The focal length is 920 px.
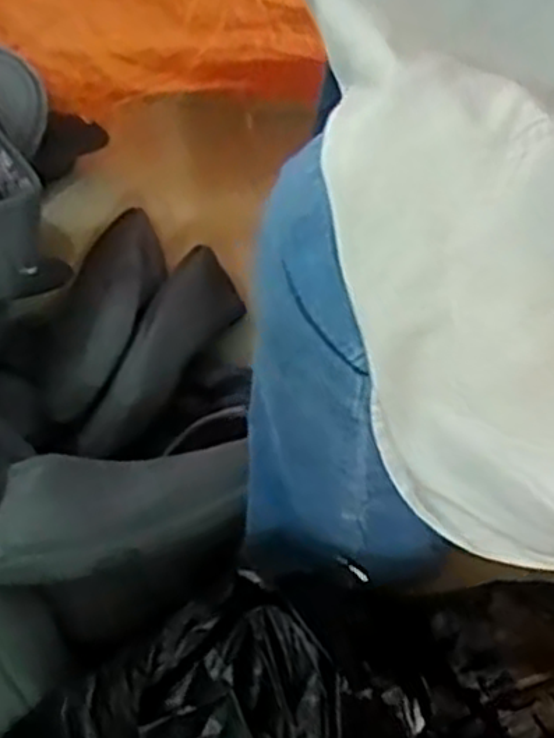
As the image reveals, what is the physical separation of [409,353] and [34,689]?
1.117ft

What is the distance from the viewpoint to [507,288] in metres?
0.34

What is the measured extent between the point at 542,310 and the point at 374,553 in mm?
248

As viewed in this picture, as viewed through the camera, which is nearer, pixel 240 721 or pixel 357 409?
pixel 357 409

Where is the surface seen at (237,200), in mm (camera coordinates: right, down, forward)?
(-38, -162, 905)

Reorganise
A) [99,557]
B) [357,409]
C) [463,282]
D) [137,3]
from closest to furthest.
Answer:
[463,282], [357,409], [99,557], [137,3]

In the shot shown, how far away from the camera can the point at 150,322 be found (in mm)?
731

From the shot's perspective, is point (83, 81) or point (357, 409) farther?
point (83, 81)

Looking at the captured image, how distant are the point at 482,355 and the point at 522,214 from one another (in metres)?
0.05

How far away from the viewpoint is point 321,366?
40.4 centimetres

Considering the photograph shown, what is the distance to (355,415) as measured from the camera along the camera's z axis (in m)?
0.41

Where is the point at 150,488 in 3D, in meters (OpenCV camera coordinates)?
(-0.080, 0.076, 0.570)

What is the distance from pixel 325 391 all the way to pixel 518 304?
0.10 metres

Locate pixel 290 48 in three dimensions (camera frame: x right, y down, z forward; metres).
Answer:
(0.010, -0.241, 0.714)

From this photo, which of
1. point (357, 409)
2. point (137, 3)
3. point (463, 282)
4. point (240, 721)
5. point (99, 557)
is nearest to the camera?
point (463, 282)

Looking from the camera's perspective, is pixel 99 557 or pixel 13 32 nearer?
pixel 99 557

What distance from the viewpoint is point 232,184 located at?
0.90 metres

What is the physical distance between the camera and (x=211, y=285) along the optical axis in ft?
2.62

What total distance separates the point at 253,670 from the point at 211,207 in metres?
0.50

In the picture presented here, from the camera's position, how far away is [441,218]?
34.4 centimetres

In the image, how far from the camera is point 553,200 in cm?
34.5

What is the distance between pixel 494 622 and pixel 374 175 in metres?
0.32

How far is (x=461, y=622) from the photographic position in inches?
22.26
